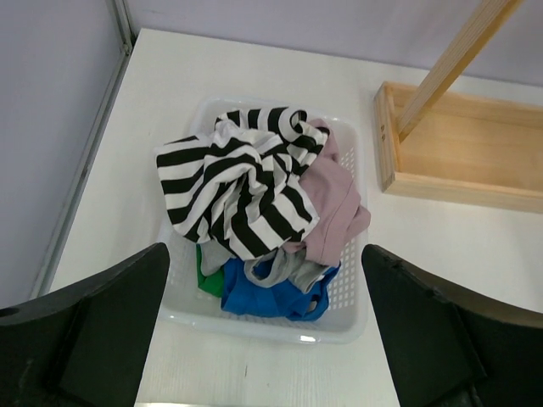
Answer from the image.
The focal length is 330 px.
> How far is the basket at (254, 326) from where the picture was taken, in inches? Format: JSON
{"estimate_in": 14.7}
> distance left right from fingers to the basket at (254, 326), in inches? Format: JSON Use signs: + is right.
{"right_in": -0.8}
